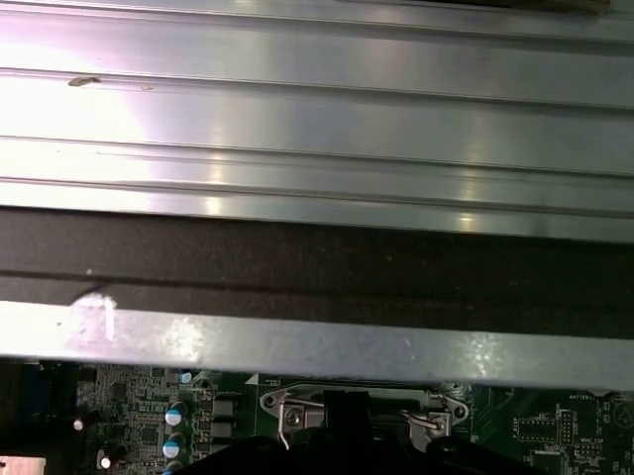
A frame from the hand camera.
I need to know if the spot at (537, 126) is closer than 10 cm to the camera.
no
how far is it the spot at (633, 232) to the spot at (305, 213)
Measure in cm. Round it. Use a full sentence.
The spot at (305, 213) lies at a distance from the spot at (633, 232) of about 20 cm.
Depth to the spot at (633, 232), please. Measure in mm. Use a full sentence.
The depth of the spot at (633, 232) is 235 mm.
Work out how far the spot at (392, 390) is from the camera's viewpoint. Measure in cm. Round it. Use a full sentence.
Looking through the camera, the spot at (392, 390) is about 19 cm away.
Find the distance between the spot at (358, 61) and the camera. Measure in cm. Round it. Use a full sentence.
The estimated depth of the spot at (358, 61) from the camera is 23 cm.
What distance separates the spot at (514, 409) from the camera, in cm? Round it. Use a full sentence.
The range from the camera to the spot at (514, 409) is 19 cm.
